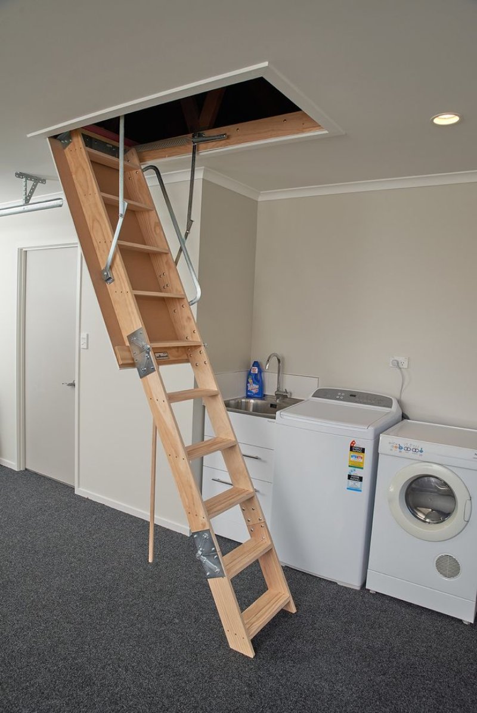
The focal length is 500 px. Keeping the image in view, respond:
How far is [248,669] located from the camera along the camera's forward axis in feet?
7.19

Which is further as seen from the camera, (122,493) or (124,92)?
(122,493)

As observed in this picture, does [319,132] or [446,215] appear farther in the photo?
[446,215]

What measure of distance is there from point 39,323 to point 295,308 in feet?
7.58

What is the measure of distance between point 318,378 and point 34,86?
8.14 feet

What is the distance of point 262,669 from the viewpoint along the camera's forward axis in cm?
220

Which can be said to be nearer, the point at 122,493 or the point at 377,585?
the point at 377,585

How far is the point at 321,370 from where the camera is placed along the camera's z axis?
364 centimetres

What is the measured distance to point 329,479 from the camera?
2879 mm

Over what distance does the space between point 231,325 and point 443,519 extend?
6.16 ft

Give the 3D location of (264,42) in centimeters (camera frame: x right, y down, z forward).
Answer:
(9, -107, 170)

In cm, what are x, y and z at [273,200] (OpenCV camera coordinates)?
(26, -118, 380)

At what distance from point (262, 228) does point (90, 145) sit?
1.49 metres

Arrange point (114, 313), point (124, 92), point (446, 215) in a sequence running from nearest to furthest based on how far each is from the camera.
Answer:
point (124, 92)
point (114, 313)
point (446, 215)

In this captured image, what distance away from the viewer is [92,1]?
1515mm

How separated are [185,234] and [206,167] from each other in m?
0.52

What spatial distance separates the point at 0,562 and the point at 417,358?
289 centimetres

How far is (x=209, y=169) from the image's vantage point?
3252mm

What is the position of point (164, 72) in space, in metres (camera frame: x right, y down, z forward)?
(-0.29, -1.11, 1.96)

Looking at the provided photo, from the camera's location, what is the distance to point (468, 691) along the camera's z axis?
213 cm

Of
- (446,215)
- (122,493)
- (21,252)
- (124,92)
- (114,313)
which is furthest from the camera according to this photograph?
(21,252)

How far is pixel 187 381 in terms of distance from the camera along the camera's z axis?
3389 millimetres

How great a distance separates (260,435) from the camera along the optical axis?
10.6ft
